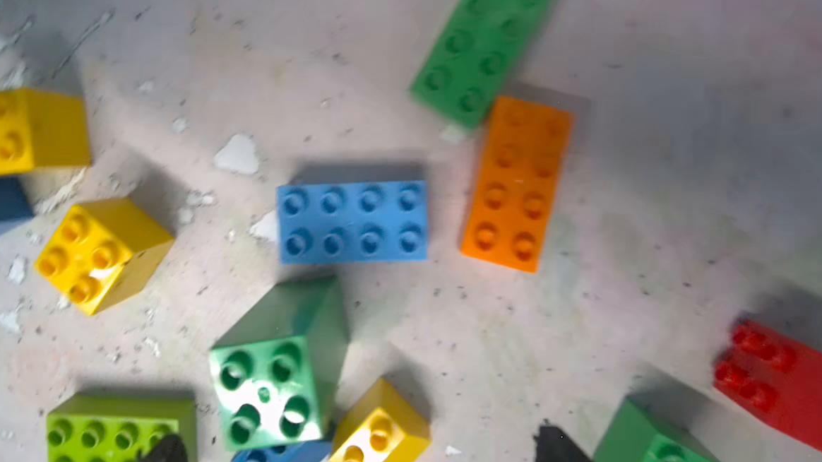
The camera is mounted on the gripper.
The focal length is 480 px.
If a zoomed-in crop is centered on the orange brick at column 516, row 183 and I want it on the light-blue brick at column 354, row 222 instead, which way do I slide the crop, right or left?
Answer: left
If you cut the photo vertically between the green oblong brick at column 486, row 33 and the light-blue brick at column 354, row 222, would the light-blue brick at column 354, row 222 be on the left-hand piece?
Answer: yes
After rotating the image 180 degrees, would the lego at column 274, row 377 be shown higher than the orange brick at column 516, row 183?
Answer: yes
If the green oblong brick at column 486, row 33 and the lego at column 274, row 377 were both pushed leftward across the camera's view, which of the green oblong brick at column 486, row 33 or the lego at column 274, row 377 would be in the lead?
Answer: the lego
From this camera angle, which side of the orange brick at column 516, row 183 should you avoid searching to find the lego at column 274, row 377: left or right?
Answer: right
